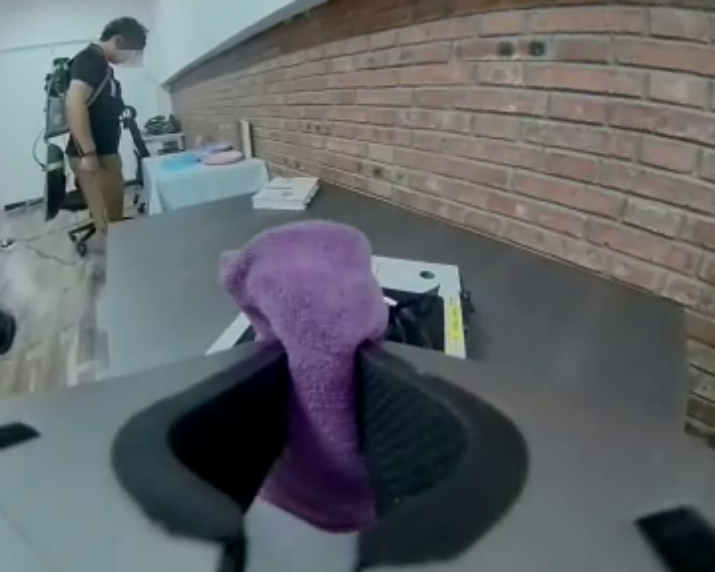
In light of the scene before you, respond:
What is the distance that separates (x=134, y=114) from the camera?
6.936ft

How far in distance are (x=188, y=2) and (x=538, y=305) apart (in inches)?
106.74

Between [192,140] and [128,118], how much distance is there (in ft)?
2.346

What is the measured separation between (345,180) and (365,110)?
28.0 cm

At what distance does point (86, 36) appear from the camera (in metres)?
1.920

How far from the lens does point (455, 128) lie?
26.69 inches

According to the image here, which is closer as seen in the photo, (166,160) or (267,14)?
(267,14)

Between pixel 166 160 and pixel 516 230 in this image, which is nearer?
pixel 516 230

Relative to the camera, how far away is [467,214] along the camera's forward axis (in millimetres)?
761

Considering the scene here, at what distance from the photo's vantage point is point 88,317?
140.6cm

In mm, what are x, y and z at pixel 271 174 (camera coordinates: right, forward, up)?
(-462, 1491, 588)

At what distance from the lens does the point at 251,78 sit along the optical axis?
1318 mm

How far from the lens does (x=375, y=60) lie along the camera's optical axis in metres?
0.742

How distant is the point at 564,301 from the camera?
1.689 ft

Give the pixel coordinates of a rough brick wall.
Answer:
(646, 88)

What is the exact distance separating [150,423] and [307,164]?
1.293 meters

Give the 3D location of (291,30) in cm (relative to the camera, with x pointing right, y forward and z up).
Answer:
(-26.0, 93.7, 105.3)

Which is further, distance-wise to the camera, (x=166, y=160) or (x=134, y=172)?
(x=134, y=172)
